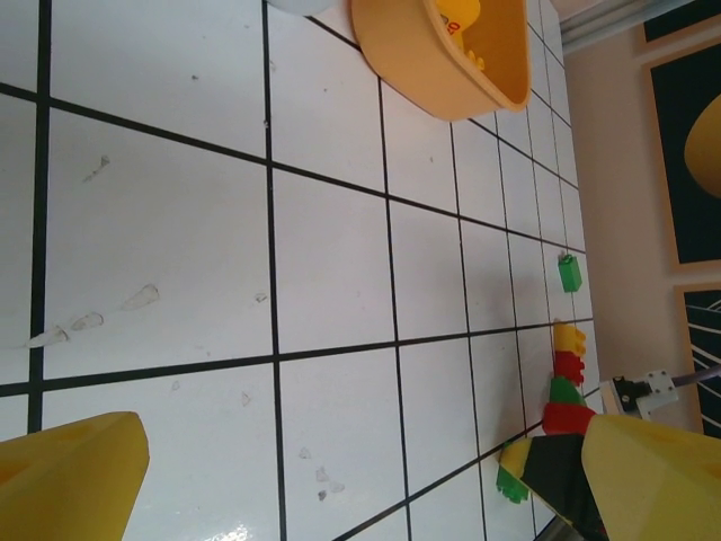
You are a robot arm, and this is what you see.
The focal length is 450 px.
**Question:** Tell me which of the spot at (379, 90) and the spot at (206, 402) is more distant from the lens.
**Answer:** The spot at (379, 90)

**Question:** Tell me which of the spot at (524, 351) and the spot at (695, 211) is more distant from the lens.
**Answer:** The spot at (695, 211)

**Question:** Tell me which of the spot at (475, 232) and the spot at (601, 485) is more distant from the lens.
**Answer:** The spot at (475, 232)

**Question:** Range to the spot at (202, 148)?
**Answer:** Roughly 0.203 meters

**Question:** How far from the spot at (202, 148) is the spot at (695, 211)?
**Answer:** Roughly 0.706 meters

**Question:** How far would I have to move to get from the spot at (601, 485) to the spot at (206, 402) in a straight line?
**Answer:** Roughly 0.154 meters

